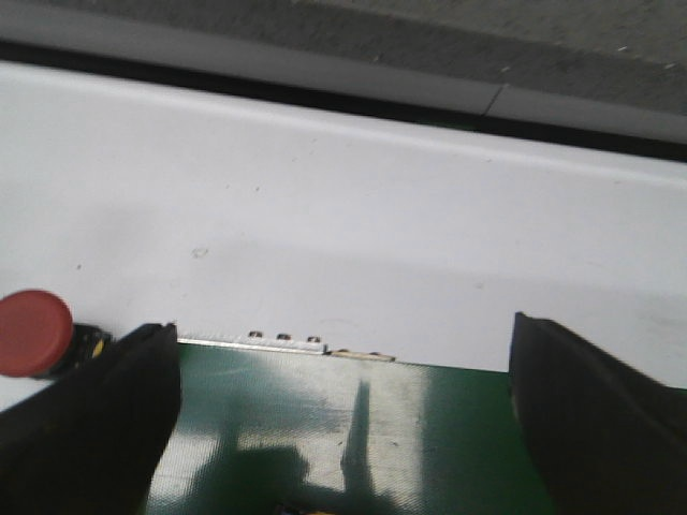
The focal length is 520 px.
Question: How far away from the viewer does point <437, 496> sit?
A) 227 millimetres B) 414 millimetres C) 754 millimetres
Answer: A

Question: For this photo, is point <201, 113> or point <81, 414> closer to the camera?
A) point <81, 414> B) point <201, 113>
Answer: A

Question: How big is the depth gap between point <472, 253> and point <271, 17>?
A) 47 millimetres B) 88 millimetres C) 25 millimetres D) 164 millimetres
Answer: A

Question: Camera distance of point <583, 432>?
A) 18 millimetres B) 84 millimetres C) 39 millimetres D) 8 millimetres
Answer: B

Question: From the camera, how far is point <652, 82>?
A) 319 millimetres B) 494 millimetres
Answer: A

